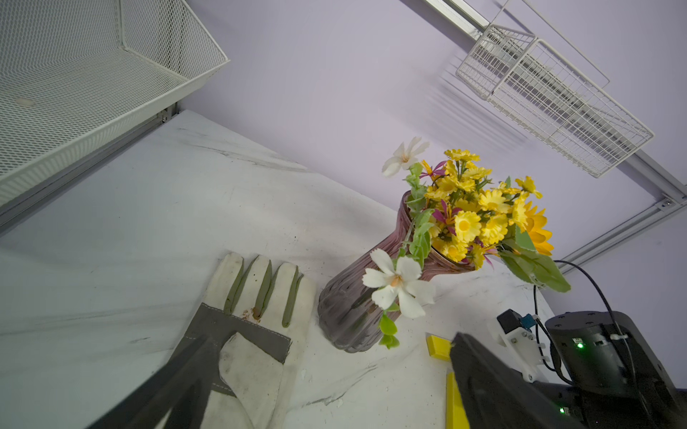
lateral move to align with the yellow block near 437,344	173 mm right.
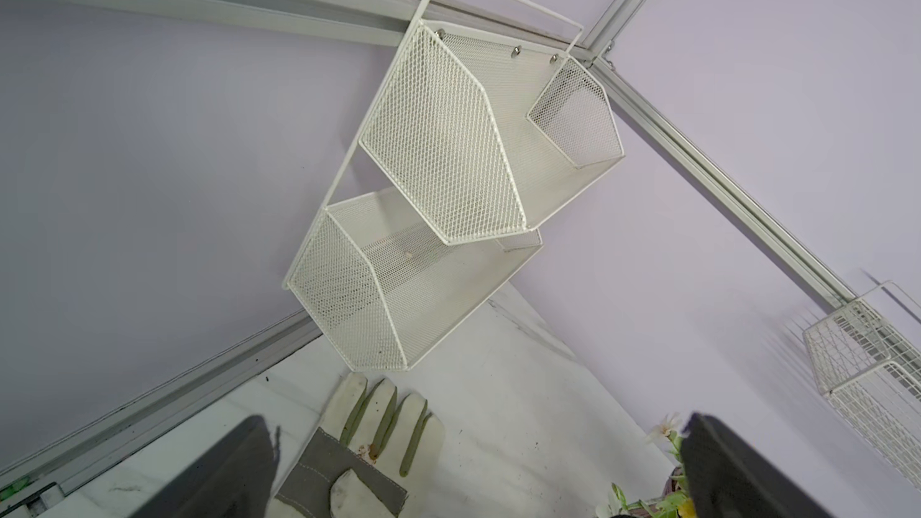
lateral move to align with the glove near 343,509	140 mm left.
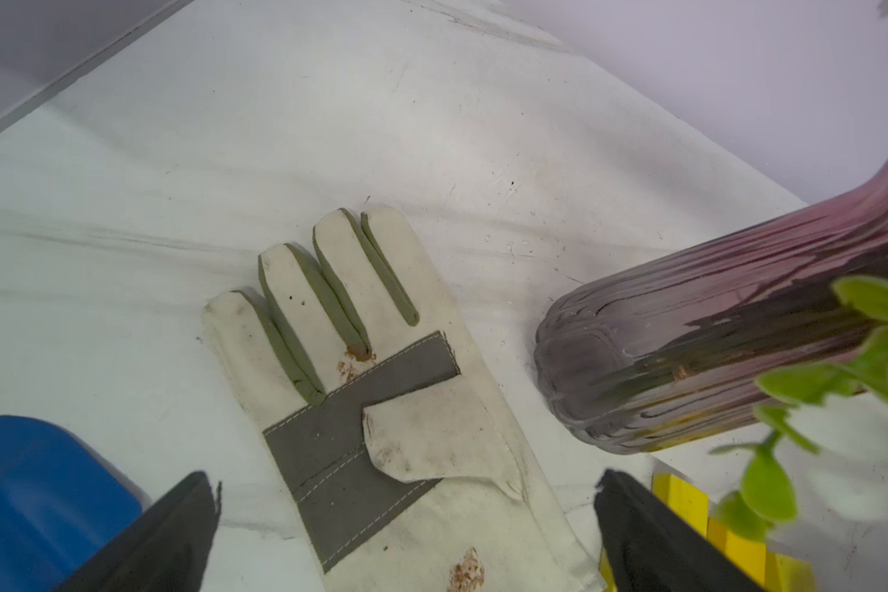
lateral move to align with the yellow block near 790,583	246 mm right.
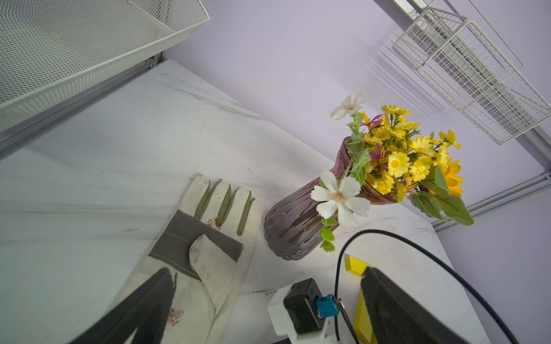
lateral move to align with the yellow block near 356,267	191 mm right.
